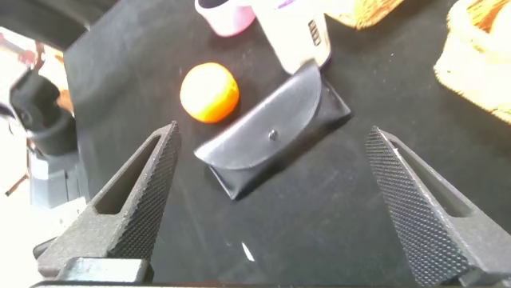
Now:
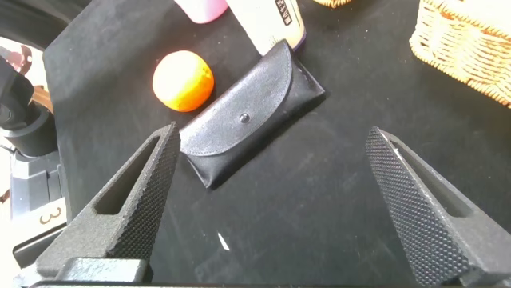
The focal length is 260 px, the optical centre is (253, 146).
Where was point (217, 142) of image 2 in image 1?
[245, 156]
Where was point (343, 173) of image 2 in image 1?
[368, 191]
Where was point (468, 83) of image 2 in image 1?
[492, 112]
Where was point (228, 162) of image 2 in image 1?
[255, 176]
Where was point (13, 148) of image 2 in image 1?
[34, 149]
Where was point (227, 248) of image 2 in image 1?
[252, 259]
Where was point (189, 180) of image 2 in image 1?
[213, 190]
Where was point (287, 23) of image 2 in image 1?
[316, 44]
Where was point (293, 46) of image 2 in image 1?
[319, 65]
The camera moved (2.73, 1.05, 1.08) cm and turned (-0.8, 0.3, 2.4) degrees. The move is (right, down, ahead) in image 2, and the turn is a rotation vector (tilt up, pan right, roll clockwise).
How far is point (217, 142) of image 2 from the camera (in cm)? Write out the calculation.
In image 1: (245, 156)
Lens distortion: small
With the camera's turn undone = (245, 156) rotated by (0.8, -0.3, -2.4) degrees = (244, 153)
Disparity in x = 244 - 217 = 27 px
Pixels from centre = 244 - 253 = -9 px
Depth = (focal length · move right - pixels from centre · move ahead) / disparity = (260 · 2.73 - (-9) · 1.08) / 27 = (709.8 - (-9.72)) / 27 = 719.52 / 27 = 26.6 cm
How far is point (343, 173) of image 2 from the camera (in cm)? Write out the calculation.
In image 1: (368, 191)
Lens distortion: small
With the camera's turn undone = (368, 191) rotated by (0.8, -0.3, -2.4) degrees = (368, 182)
Disparity in x = 368 - 343 = 25 px
Pixels from centre = 368 - 253 = 115 px
Depth = (focal length · move right - pixels from centre · move ahead) / disparity = (260 · 2.73 - 115 · 1.08) / 25 = (709.8 - 124.2) / 25 = 585.6 / 25 = 23.4 cm
